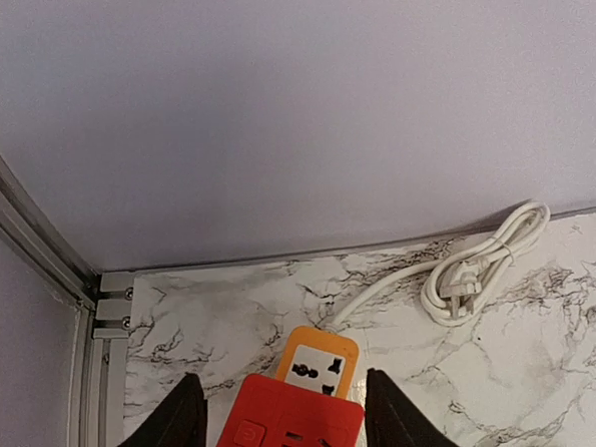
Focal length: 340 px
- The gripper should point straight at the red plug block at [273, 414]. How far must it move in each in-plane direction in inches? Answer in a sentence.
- Before approaching the red plug block at [273, 414], the arm must first move 0.2 inches left and 2.1 inches down.
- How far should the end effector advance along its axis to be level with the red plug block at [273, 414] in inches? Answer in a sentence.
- Along where the gripper points, the separation between its tips and the red plug block at [273, 414] is 0.9 inches.
